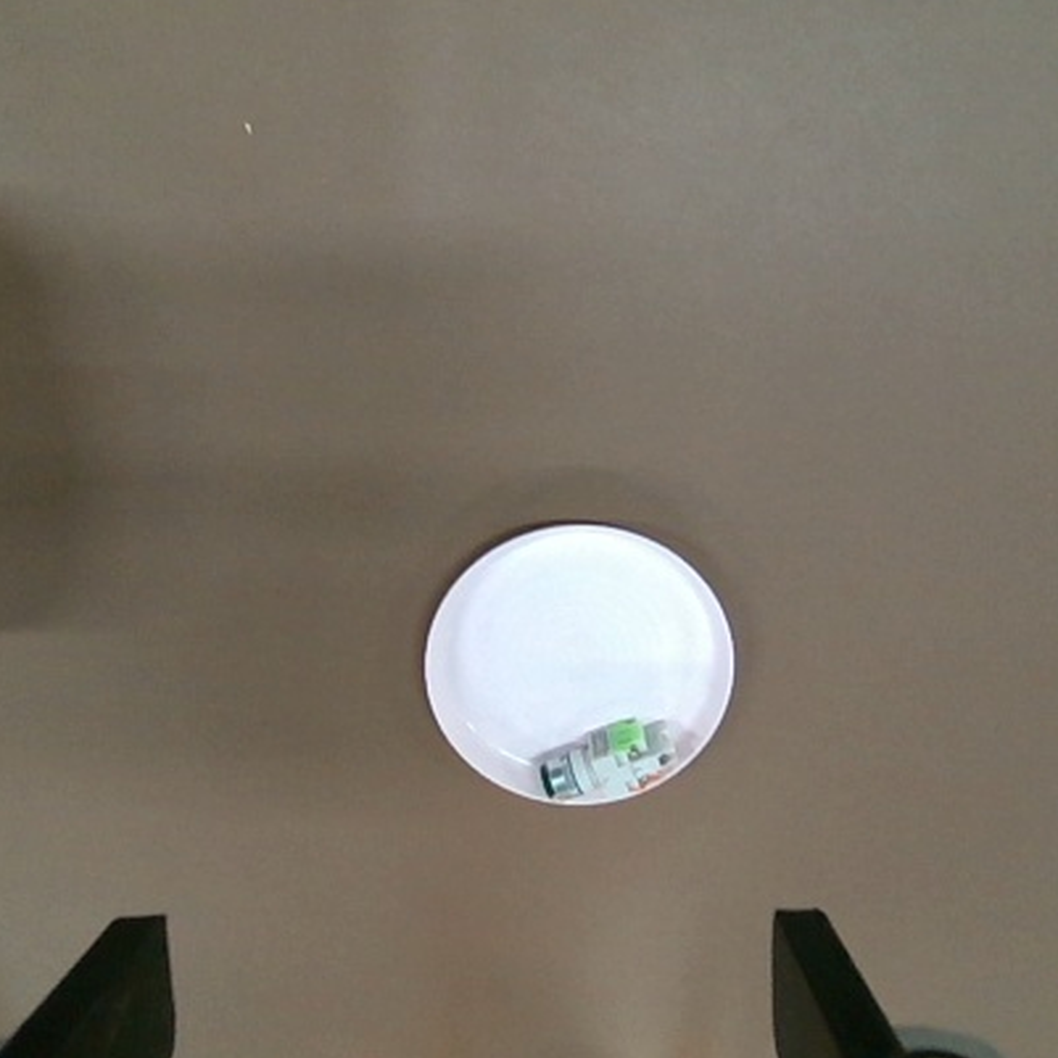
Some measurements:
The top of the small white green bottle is 1.3 inches above the tabletop.
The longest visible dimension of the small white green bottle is 3.4 inches.
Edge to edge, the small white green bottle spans 1.8 inches.
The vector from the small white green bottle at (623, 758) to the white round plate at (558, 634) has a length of 3.3 inches.
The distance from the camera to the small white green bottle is 24.2 inches.
